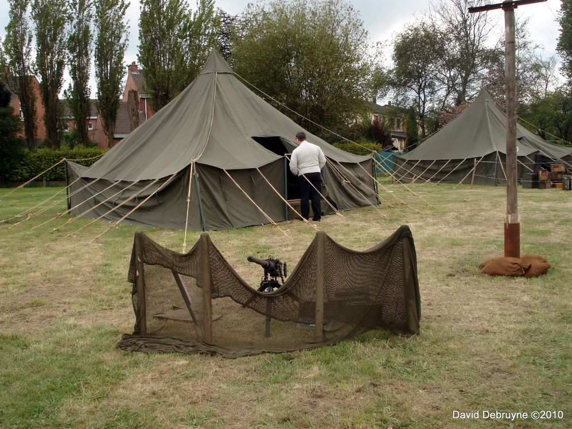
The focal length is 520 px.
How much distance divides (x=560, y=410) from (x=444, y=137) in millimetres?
18420

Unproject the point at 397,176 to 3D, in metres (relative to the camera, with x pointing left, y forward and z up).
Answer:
(-4.51, 21.08, 1.51)

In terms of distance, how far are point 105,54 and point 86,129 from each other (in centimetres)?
377

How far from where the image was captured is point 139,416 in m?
3.04

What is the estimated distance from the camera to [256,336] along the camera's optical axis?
4013 mm

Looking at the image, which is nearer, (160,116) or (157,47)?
(160,116)

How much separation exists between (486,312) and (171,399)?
117 inches

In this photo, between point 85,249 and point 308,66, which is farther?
point 308,66

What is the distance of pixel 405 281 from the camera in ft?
13.3

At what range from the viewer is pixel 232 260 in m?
6.97

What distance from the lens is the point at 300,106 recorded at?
2571 cm

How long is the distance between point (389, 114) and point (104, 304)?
1492 inches

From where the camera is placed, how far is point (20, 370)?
367 cm

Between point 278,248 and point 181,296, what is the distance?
3683mm

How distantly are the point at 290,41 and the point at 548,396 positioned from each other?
77.3 feet

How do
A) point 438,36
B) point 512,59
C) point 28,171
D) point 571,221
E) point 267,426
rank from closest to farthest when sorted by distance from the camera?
point 267,426, point 512,59, point 571,221, point 28,171, point 438,36

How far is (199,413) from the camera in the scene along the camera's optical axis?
9.99ft

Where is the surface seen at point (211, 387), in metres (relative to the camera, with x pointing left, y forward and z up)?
(0.48, 3.40, -1.12)

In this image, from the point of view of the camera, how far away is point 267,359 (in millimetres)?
3811

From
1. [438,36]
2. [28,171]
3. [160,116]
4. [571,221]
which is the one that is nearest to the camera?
[571,221]

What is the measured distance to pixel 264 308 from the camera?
398 centimetres

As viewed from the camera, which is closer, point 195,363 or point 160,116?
point 195,363

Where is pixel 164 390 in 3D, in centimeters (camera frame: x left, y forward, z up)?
(78, 336, -113)
